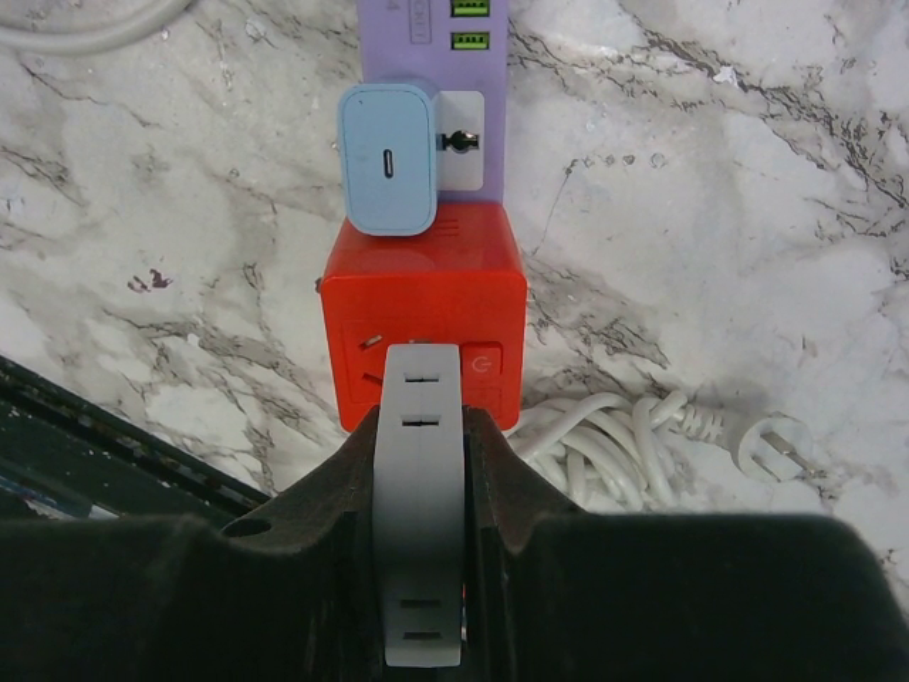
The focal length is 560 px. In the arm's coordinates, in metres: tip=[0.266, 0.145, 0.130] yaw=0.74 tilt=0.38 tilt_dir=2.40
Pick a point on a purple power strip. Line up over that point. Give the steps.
Purple power strip: pixel (405, 34)
Spot straight below the gripper: (437, 418)
Error right in the image ≈ -0.013 m
Error up in the image ≈ 0.092 m
Image right, in the arm's axes = (cos(yaw), sin(yaw)) = (cos(0.74), sin(0.74)) = (0.738, 0.674)
Image up, in the arm's axes = (-sin(yaw), cos(yaw)) = (-0.674, 0.738)
Move = error right × image right + error up × image up = -0.013 × (0.738, 0.674) + 0.092 × (-0.674, 0.738) = (-0.072, 0.059) m
Target = tip + move = (0.266, 0.145) + (-0.072, 0.059) = (0.194, 0.204) m
Length of the move = √((-0.072)² + 0.059²) = 0.093 m
Lined up before the move (within 0.02 m)? 0.093 ≥ 0.02, so no
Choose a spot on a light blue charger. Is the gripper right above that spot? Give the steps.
Light blue charger: pixel (387, 120)
Spot straight below the gripper: (437, 418)
Error right in the image ≈ -0.015 m
Error up in the image ≈ 0.070 m
Image right, in the arm's axes = (cos(yaw), sin(yaw)) = (cos(0.74), sin(0.74)) = (0.738, 0.674)
Image up, in the arm's axes = (-sin(yaw), cos(yaw)) = (-0.674, 0.738)
Move = error right × image right + error up × image up = -0.015 × (0.738, 0.674) + 0.070 × (-0.674, 0.738) = (-0.058, 0.042) m
Target = tip + move = (0.266, 0.145) + (-0.058, 0.042) = (0.208, 0.187) m
Length of the move = √((-0.058)² + 0.042²) = 0.072 m
Lined up (within 0.02 m)? 0.072 ≥ 0.02, so no
